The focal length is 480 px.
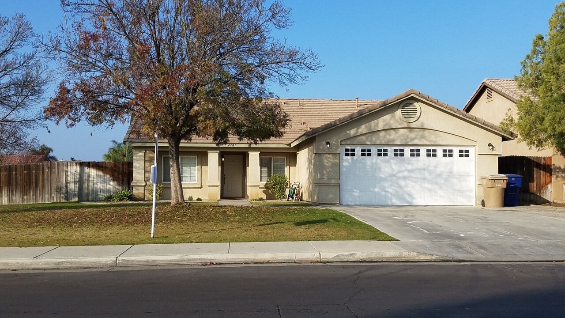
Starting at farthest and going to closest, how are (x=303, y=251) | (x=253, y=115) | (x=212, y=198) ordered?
(x=212, y=198)
(x=253, y=115)
(x=303, y=251)

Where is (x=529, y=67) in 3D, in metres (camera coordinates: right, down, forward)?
(10.20, -3.78, 19.73)

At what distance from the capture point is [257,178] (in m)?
23.3

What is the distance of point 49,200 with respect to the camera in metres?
22.3

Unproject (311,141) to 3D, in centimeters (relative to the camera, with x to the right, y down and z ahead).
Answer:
(125, -76, 2039)

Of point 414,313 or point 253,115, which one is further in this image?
point 253,115

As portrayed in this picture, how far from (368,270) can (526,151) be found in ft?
62.5

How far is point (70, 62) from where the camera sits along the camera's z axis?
14.3 m

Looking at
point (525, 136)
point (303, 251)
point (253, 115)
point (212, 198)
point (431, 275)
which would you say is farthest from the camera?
point (212, 198)

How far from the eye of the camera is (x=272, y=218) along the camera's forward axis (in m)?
14.7

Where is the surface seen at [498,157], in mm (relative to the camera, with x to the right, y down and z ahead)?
(9707, -50, 21547)

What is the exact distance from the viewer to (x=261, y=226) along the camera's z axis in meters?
13.2

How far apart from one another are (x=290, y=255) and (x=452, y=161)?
1265 cm

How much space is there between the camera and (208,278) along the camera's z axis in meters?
8.22

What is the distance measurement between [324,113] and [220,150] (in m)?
6.41

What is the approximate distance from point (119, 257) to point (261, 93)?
7.83m

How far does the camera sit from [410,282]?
7930 mm

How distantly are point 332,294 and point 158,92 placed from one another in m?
9.02

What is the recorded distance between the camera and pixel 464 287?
763 cm

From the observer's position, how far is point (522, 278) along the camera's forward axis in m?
8.34

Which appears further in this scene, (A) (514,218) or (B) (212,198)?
(B) (212,198)

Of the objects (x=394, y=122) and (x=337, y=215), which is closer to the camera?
(x=337, y=215)

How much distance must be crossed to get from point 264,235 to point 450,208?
9.97 metres
